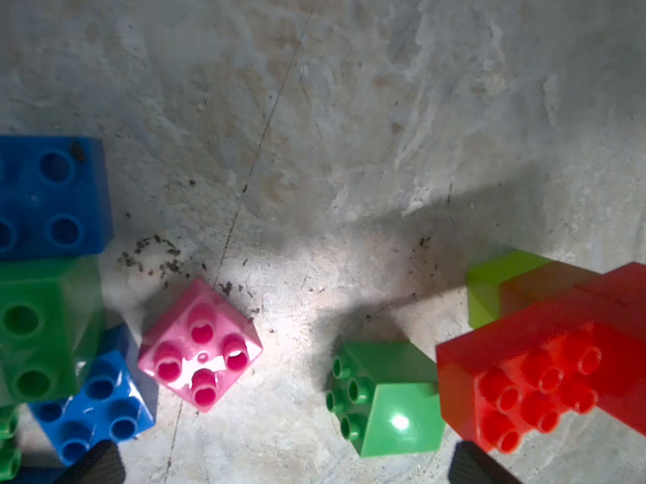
Prompt: Is the lego at (200, 345) less than 8 cm away from the gripper tips or not? Reply YES or NO.
Response: YES

Prompt: How much do the fingers need to go left or right to get in line with the blue brick at (35, 180) in centimetres? Positive means right.
Response: -7.0

Prompt: sideways move needed to align with the studs-up green brick at (383, 397) in centimetres? Use signs: + is right.
Response: 3.8

Prompt: What forward distance along the gripper's pointing direction separates the fingertips from the studs-up green brick at (383, 397) in centimetres?
Response: 3.6

Prompt: How deep is the blue brick at (35, 180) relative to the fingertips, in the gripper's pointing direction in centimetres?
Response: 3.3

